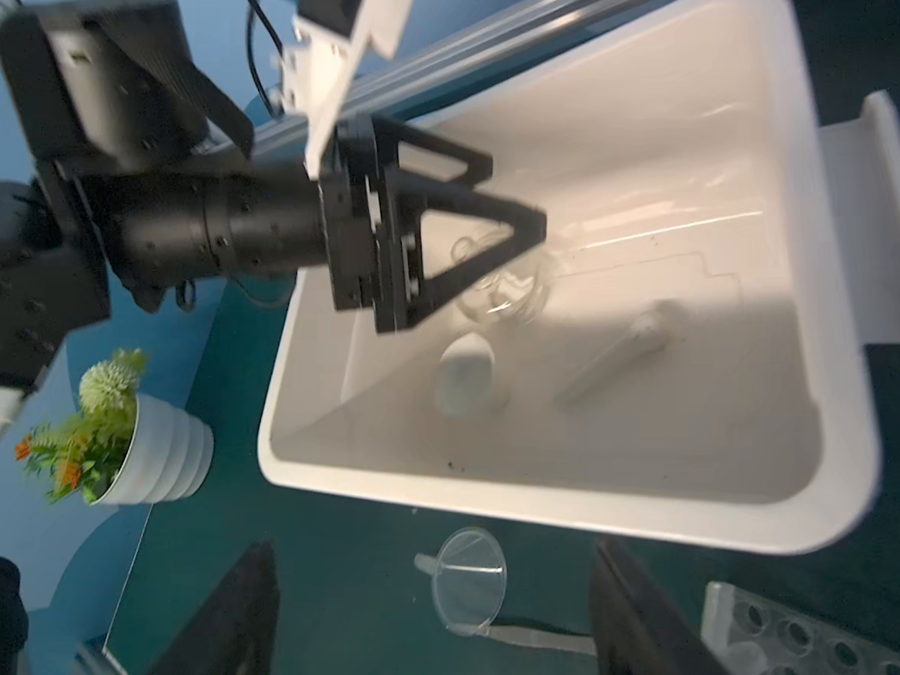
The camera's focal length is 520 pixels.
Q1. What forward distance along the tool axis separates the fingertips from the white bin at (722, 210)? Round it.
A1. About 29 centimetres.

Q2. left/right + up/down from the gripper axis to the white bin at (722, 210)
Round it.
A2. It's 22 centimetres right and 5 centimetres down in the gripper's frame.

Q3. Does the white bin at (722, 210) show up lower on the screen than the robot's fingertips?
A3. No.

